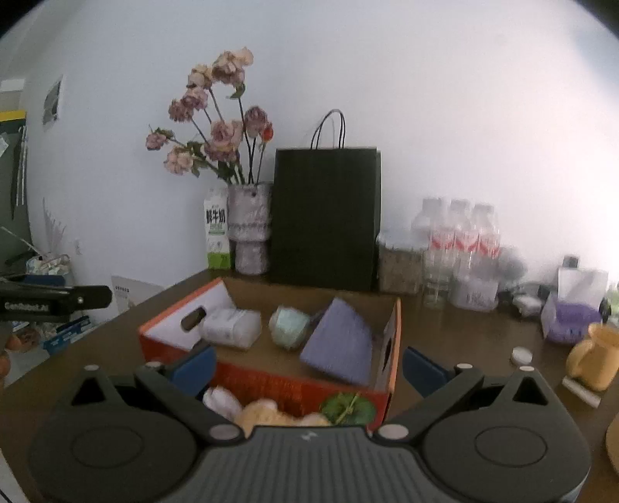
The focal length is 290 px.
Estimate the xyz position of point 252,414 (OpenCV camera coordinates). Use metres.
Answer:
(-0.052, 0.123, 0.238)

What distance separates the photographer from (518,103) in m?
0.477

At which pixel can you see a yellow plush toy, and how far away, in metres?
[263,416], 0.237 metres

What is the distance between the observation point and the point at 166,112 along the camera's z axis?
818 millimetres

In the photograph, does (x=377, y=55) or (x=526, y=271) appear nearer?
(x=377, y=55)

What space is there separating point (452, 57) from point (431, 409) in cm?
80.6

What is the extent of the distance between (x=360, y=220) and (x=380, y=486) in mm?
607

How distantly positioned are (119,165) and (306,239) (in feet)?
3.115

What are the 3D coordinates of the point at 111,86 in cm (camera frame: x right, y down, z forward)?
(-92.3, -89.4, 86.2)

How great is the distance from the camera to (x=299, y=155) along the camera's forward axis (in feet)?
2.073

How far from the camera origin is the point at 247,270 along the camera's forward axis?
77.2 centimetres

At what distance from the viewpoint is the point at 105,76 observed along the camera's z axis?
855 mm

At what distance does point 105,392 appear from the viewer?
0.198 feet

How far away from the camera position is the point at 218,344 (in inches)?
17.33

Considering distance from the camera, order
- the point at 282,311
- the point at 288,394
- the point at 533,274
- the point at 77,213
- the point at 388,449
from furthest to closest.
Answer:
1. the point at 77,213
2. the point at 533,274
3. the point at 282,311
4. the point at 288,394
5. the point at 388,449

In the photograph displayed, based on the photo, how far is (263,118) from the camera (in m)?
0.555

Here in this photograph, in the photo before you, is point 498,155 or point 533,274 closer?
point 498,155

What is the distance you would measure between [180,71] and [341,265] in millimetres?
890
